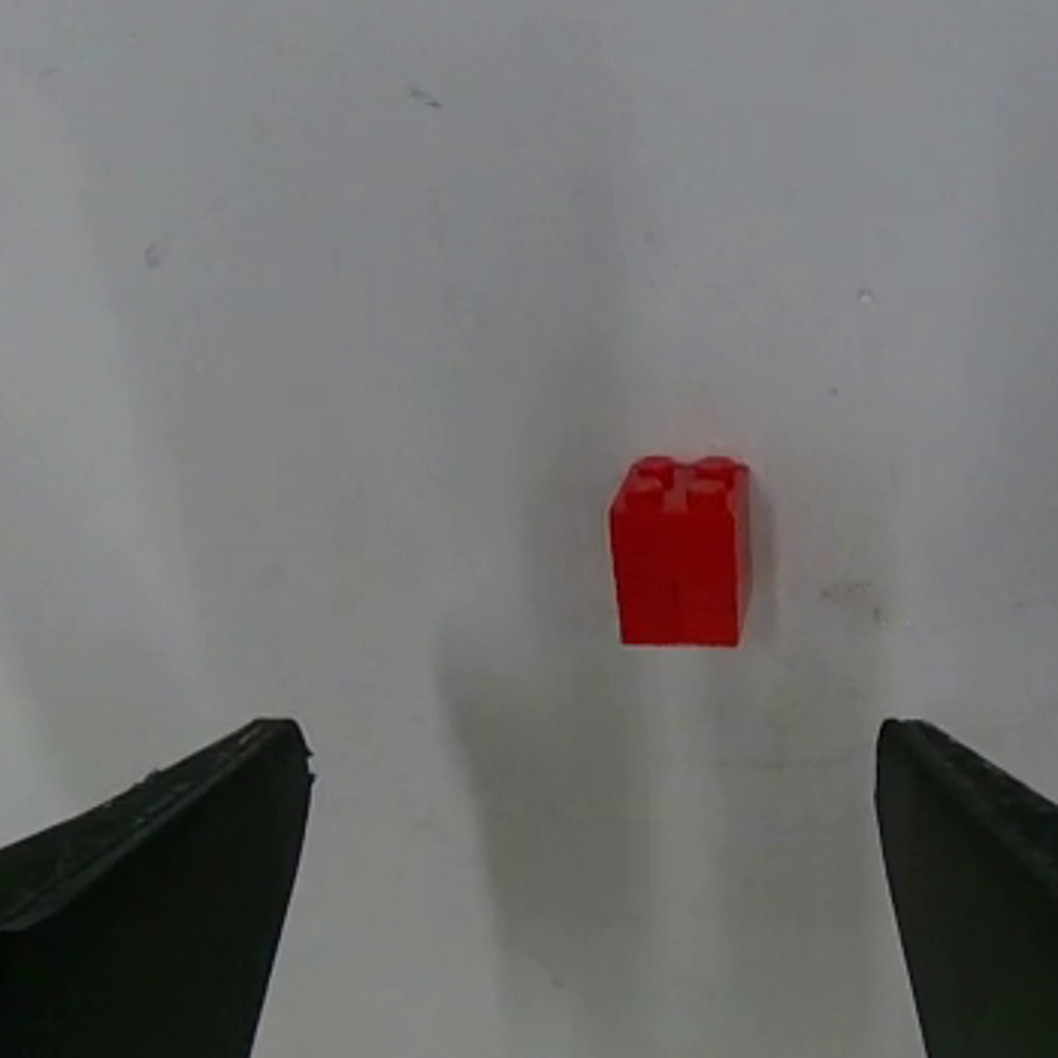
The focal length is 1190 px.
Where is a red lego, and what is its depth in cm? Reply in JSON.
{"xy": [675, 518], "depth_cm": 14.8}
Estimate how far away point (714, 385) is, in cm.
15.3
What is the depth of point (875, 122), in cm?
13.4
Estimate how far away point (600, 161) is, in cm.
14.2
